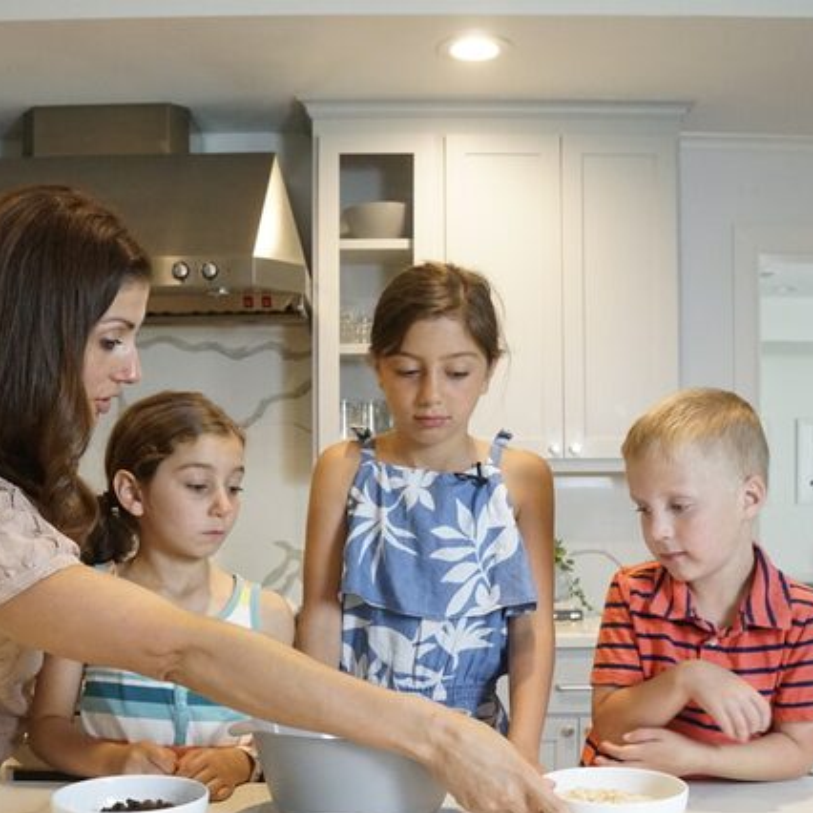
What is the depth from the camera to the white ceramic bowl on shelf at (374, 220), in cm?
314.8
